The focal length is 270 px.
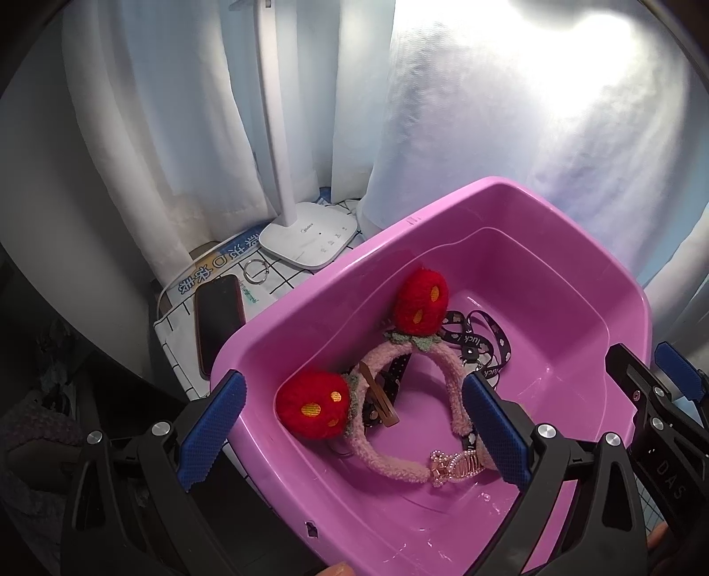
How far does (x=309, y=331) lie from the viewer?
180 millimetres

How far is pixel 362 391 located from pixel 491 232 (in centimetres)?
24.1

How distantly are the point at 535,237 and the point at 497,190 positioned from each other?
73 mm

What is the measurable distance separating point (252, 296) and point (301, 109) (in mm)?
324

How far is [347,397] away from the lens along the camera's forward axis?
20.6 centimetres

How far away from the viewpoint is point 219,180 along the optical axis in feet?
1.22

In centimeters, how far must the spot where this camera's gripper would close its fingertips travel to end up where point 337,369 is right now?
12.0

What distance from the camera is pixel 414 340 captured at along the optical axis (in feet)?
0.79

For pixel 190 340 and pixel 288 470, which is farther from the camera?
pixel 190 340

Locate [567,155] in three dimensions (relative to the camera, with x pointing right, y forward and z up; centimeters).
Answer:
(22.3, 18.9, 14.7)

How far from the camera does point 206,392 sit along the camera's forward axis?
30.3 cm

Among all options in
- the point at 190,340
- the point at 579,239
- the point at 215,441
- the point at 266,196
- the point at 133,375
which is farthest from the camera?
the point at 133,375

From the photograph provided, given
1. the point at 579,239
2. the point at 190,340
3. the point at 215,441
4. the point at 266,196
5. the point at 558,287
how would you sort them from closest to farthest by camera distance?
the point at 215,441 → the point at 579,239 → the point at 558,287 → the point at 190,340 → the point at 266,196

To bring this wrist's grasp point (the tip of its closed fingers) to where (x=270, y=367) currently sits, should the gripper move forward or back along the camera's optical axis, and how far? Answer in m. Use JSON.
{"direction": "forward", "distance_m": 0.037}

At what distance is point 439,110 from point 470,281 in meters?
0.23

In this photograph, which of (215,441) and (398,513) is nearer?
(215,441)

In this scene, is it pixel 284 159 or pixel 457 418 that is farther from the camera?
pixel 284 159

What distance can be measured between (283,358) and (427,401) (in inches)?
7.87

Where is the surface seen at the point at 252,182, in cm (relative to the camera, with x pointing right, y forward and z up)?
(-16.4, 39.3, 18.4)

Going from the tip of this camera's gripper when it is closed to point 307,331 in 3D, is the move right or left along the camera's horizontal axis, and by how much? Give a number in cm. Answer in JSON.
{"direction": "left", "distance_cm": 3.0}

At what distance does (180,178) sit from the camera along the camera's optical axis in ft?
1.17

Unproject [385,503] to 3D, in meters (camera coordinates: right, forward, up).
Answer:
(0.035, 0.232, -0.224)

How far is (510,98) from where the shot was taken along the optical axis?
21.2 centimetres

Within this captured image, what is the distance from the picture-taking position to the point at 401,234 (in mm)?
195

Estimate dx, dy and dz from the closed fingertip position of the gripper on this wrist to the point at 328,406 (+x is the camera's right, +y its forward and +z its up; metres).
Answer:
(-0.019, 0.061, -0.047)

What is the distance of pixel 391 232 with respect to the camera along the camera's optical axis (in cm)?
19.5

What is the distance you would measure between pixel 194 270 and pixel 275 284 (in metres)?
0.17
